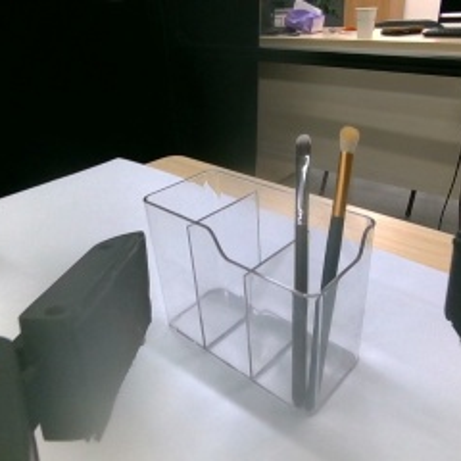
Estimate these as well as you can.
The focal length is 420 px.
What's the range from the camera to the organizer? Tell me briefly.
The z-distance from the camera to the organizer is 21.3 cm.
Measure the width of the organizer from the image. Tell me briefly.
The true width of the organizer is 13.2 cm.
